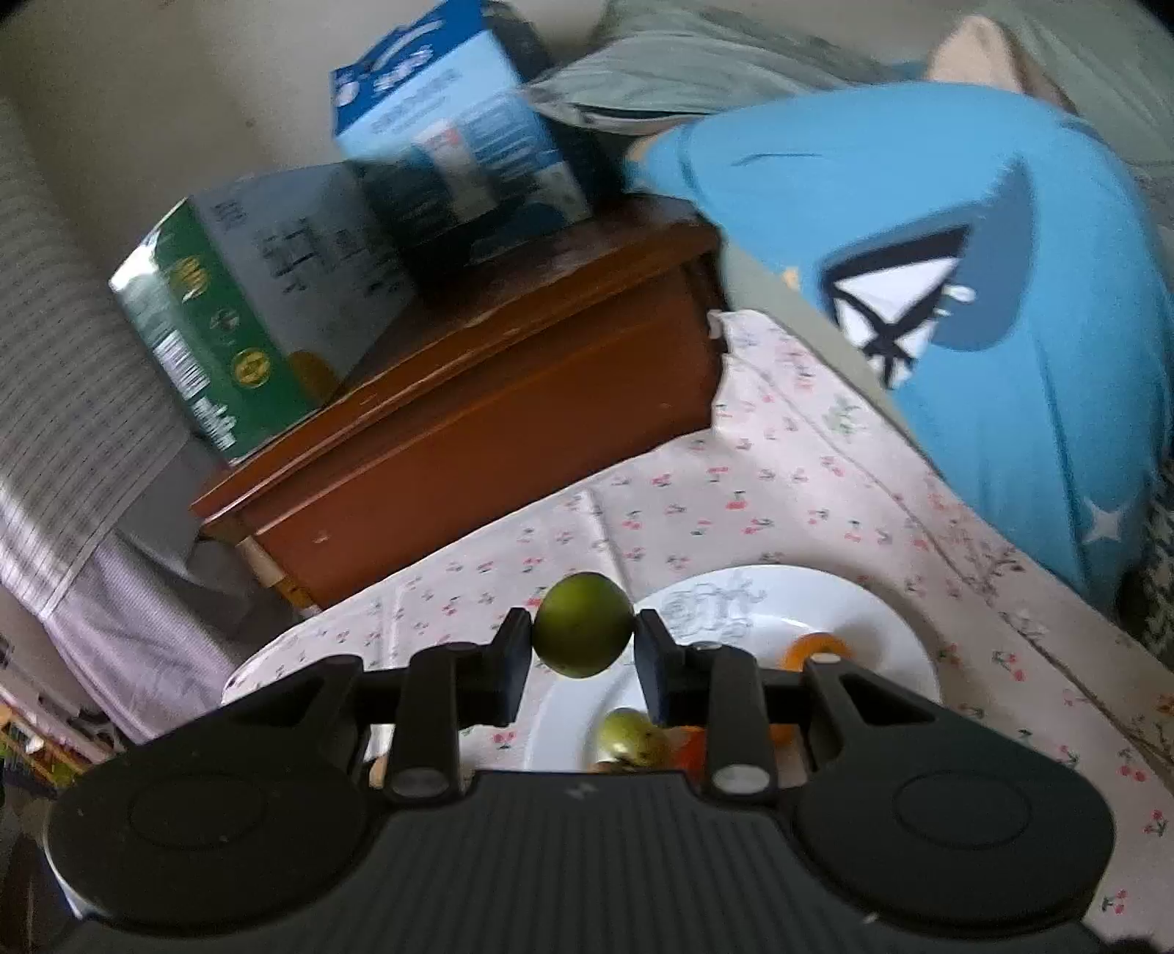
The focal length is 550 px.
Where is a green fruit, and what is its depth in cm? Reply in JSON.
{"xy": [585, 617], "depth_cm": 13.3}
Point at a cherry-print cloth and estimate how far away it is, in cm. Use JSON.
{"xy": [800, 475], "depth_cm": 34.3}
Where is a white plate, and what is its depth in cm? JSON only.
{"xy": [756, 610], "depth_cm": 28.7}
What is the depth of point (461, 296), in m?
0.46
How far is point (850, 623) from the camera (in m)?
0.25
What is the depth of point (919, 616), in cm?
23.6
